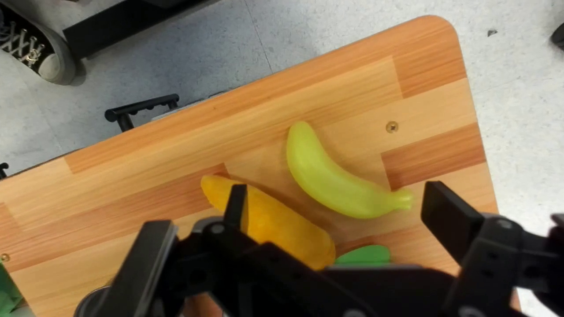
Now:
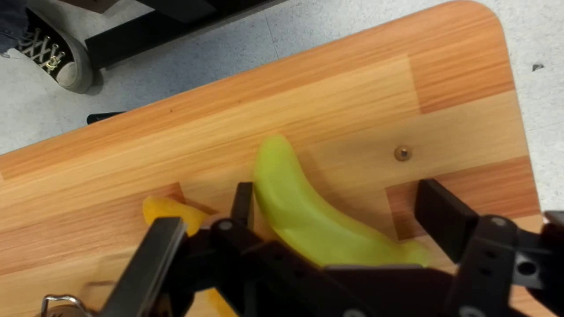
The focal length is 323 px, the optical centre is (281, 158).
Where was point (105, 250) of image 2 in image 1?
hidden
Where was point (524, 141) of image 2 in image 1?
[474, 112]
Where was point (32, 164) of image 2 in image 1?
[99, 158]
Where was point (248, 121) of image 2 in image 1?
[276, 112]
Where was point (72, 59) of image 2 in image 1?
[52, 51]
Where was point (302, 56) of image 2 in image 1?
[315, 61]
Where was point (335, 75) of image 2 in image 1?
[340, 73]
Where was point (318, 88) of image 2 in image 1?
[328, 84]
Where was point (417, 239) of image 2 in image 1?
[405, 188]
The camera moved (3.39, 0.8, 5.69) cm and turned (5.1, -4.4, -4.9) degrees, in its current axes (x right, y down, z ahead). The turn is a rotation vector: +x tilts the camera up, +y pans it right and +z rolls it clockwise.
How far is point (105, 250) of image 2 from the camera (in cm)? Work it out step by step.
Match in image 1: hidden, so can't triangulate
Depth ≈ 20.2 cm
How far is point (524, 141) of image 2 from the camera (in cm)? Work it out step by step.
Match in image 1: (474, 112)
Lens distortion: small
Corrected for the turn = (474, 112) rotated by (-5.1, 4.4, 4.9) degrees = (510, 158)
Shift in y = 158 − 141 = 17 px
Pixels from centre = 158 − 158 = 0 px
Depth = (focal length × move down − pixels from centre × move ahead) ÷ shift = (323 × 0.8 − 0 × 5.69) ÷ 17 = (258.4 − 0) ÷ 17 = 258.4 ÷ 17 = 15.2 cm
